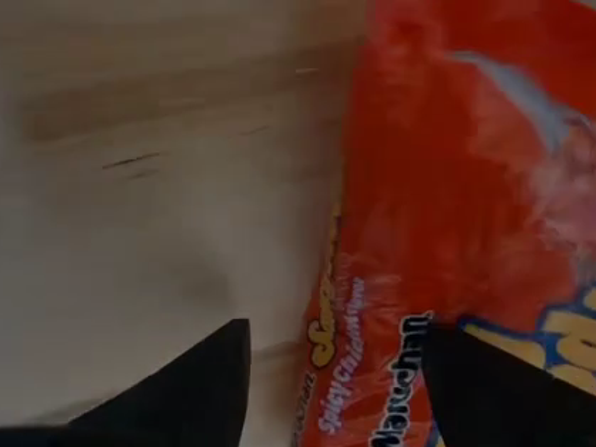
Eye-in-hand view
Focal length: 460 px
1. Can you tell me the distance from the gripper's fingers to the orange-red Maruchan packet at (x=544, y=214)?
Roughly 5.4 centimetres.
